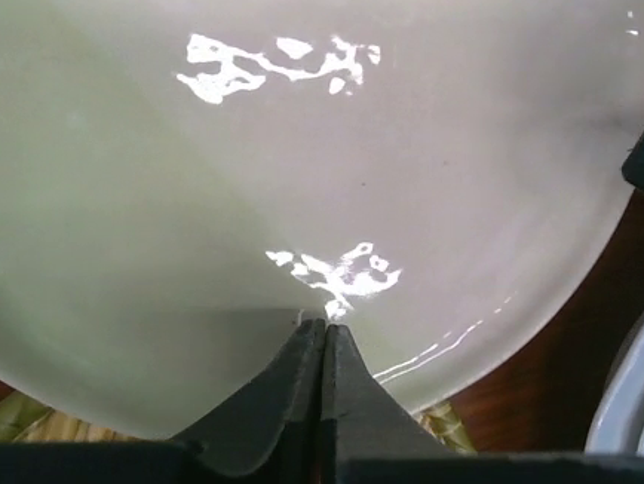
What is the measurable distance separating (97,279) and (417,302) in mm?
88

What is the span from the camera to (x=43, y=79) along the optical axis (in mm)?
132

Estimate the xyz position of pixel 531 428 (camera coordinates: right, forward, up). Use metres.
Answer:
(0.080, 0.214, -0.071)

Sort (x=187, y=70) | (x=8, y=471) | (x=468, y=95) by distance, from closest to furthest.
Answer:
(x=8, y=471), (x=187, y=70), (x=468, y=95)

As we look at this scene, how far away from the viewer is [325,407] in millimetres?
92

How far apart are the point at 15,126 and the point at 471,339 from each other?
0.440 feet

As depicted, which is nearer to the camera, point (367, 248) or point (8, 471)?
point (8, 471)

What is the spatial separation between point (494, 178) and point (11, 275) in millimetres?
129

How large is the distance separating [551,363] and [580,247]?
5.3cm

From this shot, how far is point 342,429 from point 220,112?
0.091 m

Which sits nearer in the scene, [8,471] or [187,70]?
[8,471]

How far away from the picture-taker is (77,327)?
0.143m

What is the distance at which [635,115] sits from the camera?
0.557 ft

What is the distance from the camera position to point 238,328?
6.13 inches

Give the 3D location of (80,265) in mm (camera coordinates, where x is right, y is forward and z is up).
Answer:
(-57, 141, -5)

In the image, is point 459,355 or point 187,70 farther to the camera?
point 459,355

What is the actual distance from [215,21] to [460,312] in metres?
0.107

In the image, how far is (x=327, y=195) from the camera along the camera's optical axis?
158 millimetres

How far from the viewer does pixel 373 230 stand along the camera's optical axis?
163 mm

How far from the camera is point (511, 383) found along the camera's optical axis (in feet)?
0.670

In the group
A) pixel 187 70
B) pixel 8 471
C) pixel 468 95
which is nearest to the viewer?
pixel 8 471

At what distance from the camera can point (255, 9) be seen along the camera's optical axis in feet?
0.463

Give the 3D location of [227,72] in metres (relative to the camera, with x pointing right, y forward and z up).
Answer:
(-0.023, 0.143, 0.042)
